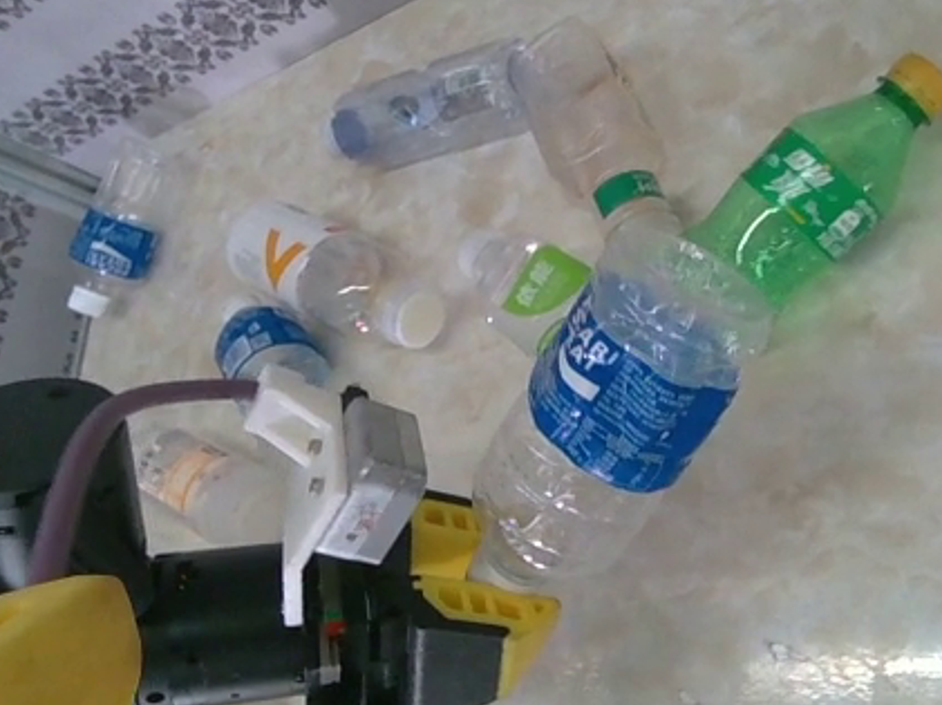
To grasp the blue label at (629, 424), the jaws have to slide right.
The horizontal offset in the image from the tool tip to the green bottle at (822, 186) is 0.11 m right.
Measured against the claw, the tan cap at (911, 74) lies right.
In this image, the depth of the green bottle at (822, 186) is roughly 0.39 m.
